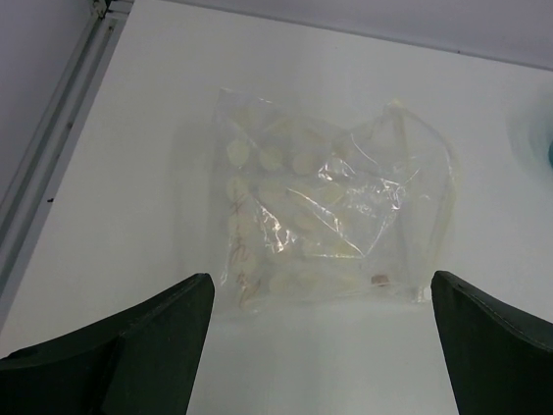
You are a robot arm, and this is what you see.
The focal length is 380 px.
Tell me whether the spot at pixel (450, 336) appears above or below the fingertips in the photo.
below

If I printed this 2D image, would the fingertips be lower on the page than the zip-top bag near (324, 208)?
yes

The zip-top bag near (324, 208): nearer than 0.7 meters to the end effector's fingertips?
yes

